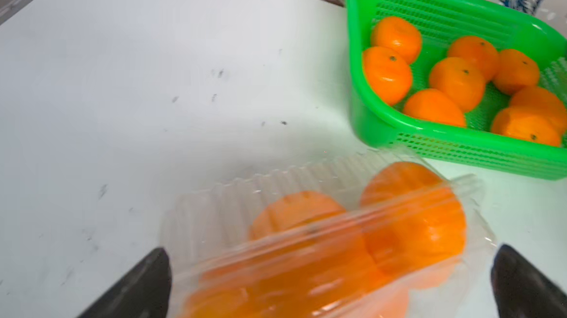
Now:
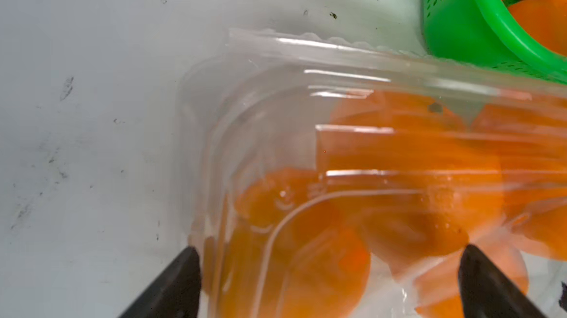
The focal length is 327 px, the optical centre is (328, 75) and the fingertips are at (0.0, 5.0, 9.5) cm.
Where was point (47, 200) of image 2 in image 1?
[85, 265]
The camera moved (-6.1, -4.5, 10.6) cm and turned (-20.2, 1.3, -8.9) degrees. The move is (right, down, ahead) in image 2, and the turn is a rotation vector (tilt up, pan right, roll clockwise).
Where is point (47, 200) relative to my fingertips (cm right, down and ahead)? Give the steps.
Same point in image 1: (85, 265)
Lens distortion: small, but non-square pixels can throw off triangulation
Estimated depth: about 16.1 cm
Right of the camera: about -13.9 cm
Down from the camera: about 5.8 cm
Offset = (right, down, depth) - fingertips = (-13.9, 5.8, 16.1) - (0.0, 5.0, 9.5) = (-13.9, 0.8, 6.6) cm
Between the fingers? no
